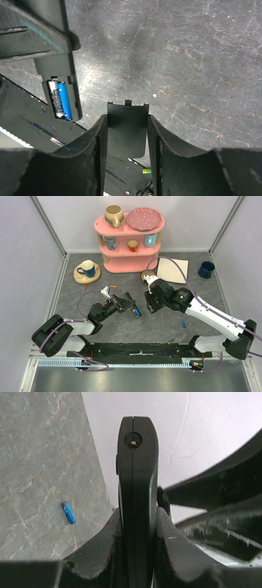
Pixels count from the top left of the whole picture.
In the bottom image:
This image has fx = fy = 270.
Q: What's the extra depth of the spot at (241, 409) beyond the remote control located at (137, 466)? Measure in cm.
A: 61.8 cm
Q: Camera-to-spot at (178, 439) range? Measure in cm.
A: 73.9 cm
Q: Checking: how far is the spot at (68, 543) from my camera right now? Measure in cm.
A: 46.5 cm
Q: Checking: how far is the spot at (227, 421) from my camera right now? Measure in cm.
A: 71.3 cm
